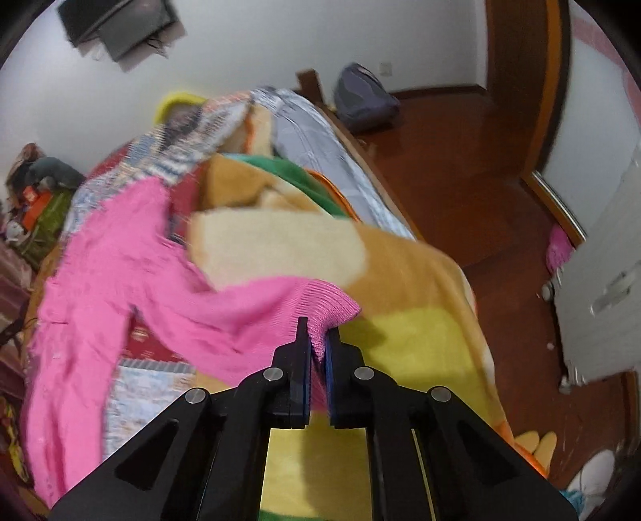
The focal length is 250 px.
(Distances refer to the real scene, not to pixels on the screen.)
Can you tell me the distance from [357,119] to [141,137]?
0.94 m

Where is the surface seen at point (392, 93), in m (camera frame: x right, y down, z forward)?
(0.527, -1.139, 1.280)

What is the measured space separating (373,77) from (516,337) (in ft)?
4.69

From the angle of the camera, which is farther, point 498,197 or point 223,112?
point 498,197

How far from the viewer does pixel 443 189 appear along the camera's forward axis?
0.87m

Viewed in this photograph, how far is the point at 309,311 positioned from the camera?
0.12m

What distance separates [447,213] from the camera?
31.87 inches

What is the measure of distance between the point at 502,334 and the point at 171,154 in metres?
1.02

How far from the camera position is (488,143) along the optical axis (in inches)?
38.39

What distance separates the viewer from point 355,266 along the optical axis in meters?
0.18

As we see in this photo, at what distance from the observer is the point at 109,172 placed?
54.6cm

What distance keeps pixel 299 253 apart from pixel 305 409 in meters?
0.13

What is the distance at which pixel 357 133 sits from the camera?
1.13m

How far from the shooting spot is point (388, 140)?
1.10m

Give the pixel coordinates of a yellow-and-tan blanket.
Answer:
[421,288]

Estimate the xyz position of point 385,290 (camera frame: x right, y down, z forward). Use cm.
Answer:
(5.2, 1.7, 17.1)

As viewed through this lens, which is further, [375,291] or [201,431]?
[375,291]

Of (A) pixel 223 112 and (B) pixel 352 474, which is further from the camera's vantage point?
(A) pixel 223 112
